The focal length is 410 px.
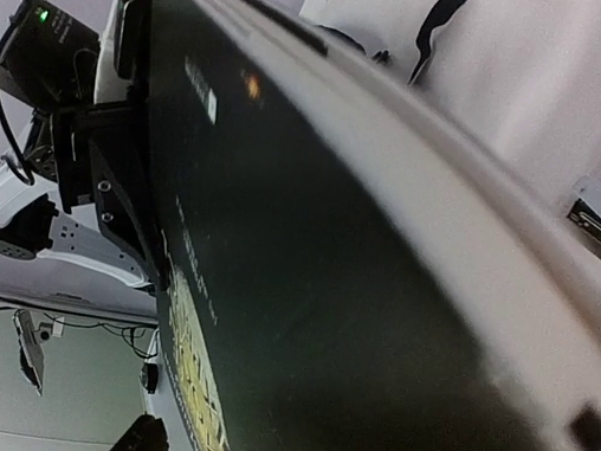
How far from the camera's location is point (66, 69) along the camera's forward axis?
0.700 ft

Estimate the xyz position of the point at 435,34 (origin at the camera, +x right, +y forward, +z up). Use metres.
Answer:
(0.157, 0.412, 0.214)

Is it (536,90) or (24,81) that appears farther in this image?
(536,90)

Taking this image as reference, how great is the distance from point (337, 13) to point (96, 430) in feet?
6.389

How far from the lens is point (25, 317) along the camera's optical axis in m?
0.791

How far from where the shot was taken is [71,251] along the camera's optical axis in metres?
0.498

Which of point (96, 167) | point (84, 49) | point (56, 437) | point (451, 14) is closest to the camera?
point (96, 167)

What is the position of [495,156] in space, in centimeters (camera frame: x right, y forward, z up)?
(17.1, 32.8, 5.9)

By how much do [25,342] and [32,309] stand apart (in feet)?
0.343

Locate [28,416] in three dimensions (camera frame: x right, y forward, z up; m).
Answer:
(-1.189, 1.392, -0.859)

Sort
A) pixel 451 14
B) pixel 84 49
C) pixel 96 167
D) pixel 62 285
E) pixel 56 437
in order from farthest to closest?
pixel 56 437
pixel 62 285
pixel 451 14
pixel 84 49
pixel 96 167

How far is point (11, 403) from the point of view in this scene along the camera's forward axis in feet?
4.348

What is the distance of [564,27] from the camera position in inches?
10.89

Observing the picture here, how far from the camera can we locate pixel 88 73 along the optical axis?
0.735ft

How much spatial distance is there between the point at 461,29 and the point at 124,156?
371mm

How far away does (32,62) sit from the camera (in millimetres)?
198

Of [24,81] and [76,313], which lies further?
[76,313]

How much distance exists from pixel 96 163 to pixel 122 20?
0.071 m

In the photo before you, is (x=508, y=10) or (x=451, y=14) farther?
(x=451, y=14)

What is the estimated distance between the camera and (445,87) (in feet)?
1.278

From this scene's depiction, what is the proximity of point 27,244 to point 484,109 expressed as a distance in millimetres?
540

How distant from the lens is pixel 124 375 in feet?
5.138

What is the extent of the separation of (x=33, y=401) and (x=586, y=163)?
1.942 m
